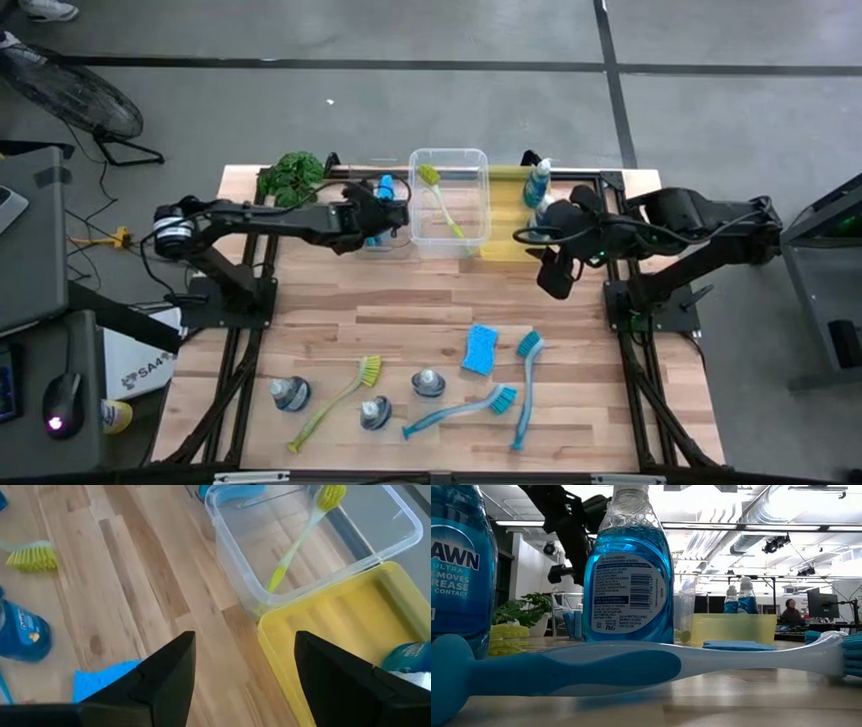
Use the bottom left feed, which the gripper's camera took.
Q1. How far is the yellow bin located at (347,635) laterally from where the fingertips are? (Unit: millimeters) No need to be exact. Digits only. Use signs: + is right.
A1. +193

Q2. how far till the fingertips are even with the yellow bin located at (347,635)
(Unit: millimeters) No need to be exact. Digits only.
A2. 312

